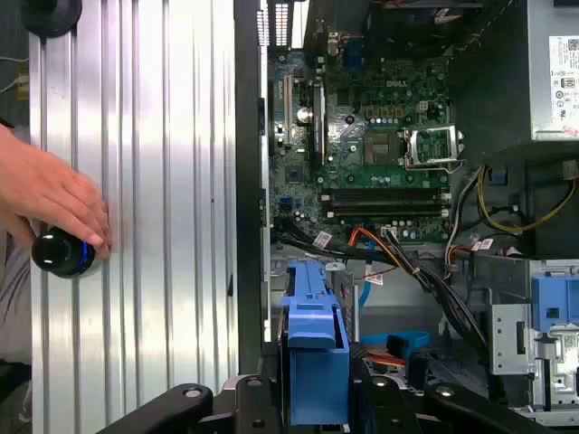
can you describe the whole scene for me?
an open desktop computer case sits with its green circuit board, cables and metal power supply showing. a blue and black gripper reaches in from the bottom of the view. on the left, someone's hand is on a round black object on top of a ribbed silver metal surface.
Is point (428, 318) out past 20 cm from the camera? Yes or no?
yes
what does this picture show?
a gripper over an opened-up desktop computer, with a person's hand resting on a black knob-like object beside it.
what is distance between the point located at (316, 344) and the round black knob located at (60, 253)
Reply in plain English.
~38.5 cm
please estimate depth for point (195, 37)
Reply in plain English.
I'd say 47.1 cm.
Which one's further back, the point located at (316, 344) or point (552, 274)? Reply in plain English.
Point (552, 274).
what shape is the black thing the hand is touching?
round, like a knob
